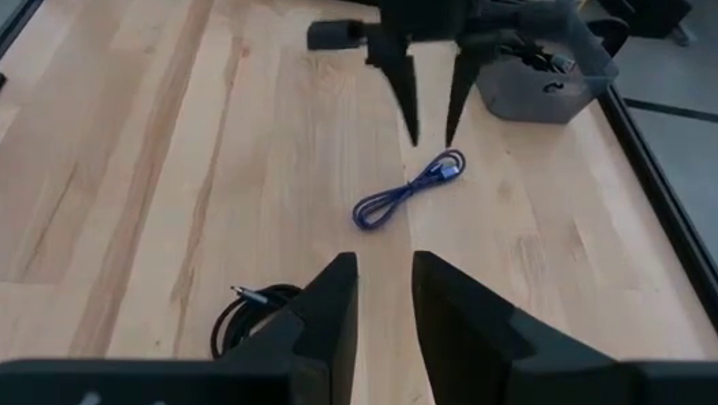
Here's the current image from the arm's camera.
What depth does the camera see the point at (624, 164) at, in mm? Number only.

548

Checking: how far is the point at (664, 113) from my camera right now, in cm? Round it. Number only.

216

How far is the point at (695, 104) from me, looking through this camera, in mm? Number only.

2277

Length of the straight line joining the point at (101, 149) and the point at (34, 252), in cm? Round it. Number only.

11

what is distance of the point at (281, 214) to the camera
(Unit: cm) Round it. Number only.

39

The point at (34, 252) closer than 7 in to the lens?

No

